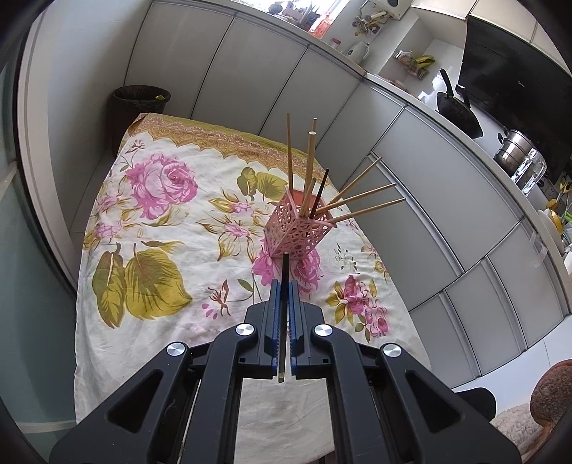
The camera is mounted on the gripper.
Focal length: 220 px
Is the surface at (447, 201) nearer the camera than the surface at (213, 259) is?
Nope.

Is the surface at (205, 338) nearer the camera than the surface at (454, 136) is?
Yep.

Is the surface at (214, 352) nearer the camera than the surface at (225, 84) is?
Yep.

Guess how far the surface at (369, 221) is from the lens. Answer in cm. Digits only.
102.8

